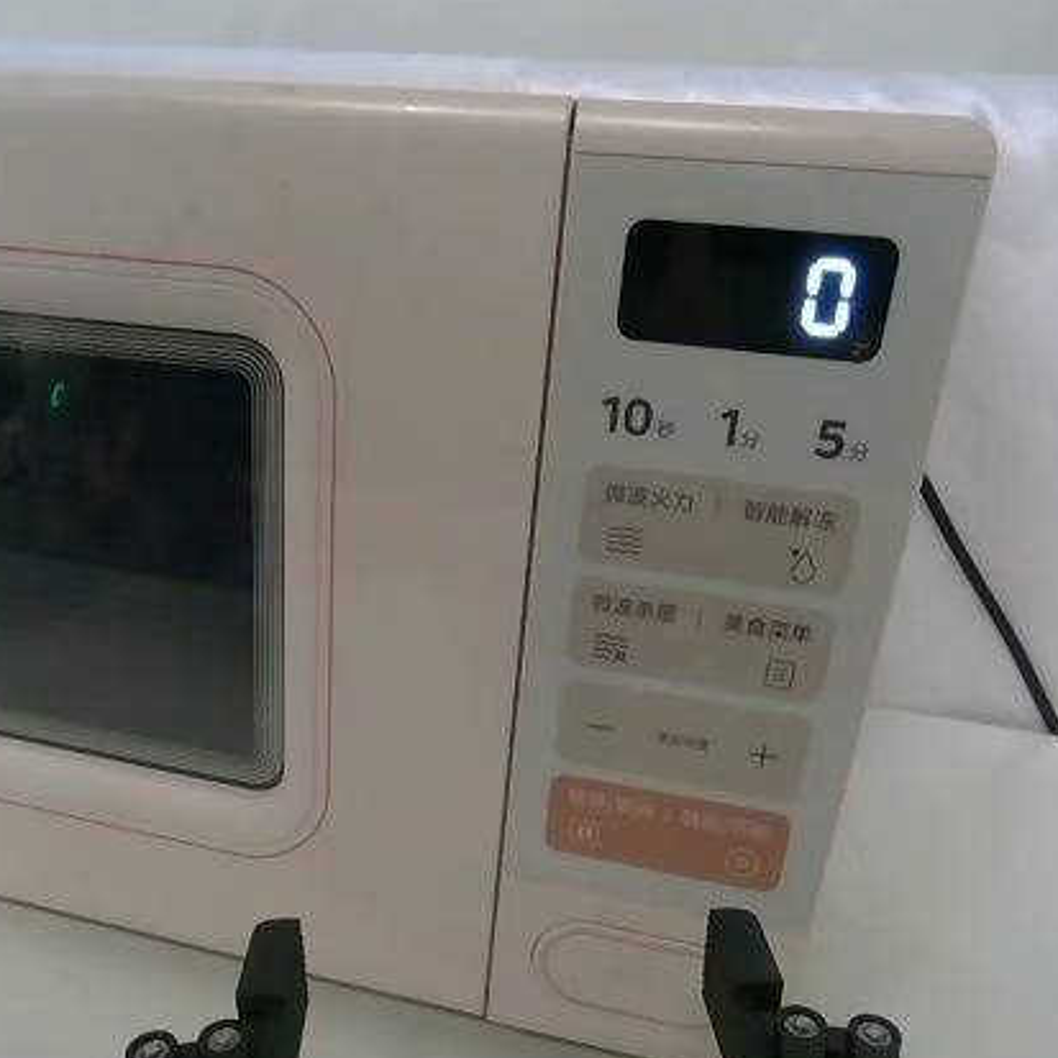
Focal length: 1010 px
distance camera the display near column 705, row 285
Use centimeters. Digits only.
20.6
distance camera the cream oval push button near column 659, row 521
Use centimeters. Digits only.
22.6
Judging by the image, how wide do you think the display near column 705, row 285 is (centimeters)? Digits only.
2.3
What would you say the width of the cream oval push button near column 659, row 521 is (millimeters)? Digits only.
21
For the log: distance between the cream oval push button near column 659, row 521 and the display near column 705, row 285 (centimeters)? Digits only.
5.1
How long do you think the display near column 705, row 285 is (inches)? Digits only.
2.1
